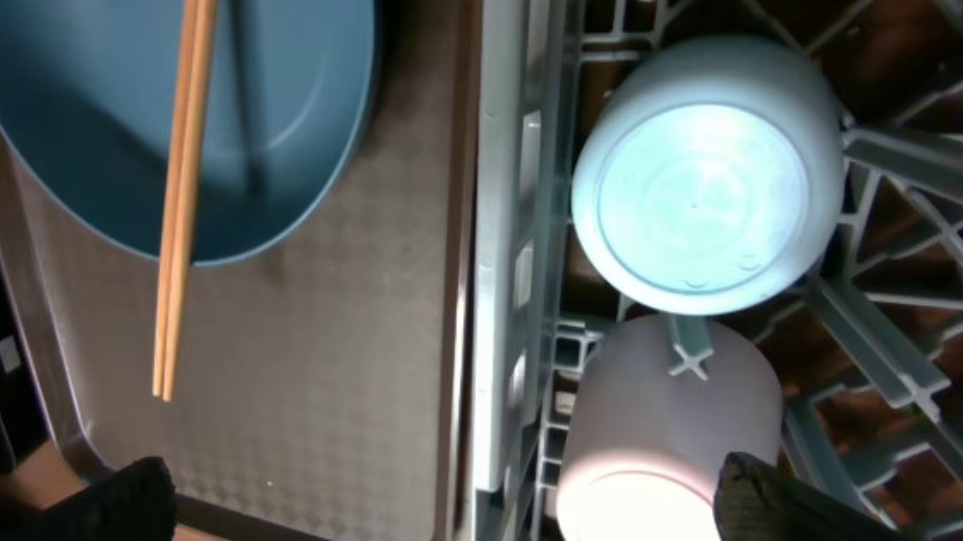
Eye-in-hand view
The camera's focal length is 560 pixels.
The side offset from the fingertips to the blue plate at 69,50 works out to 18 cm to the left.
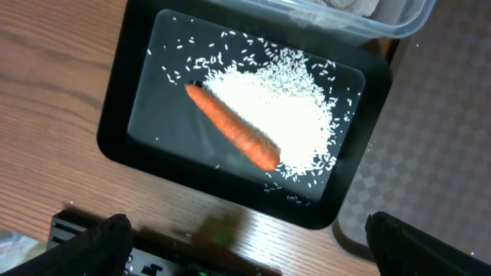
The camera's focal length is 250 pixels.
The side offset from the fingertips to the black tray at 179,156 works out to 8 cm to the left.
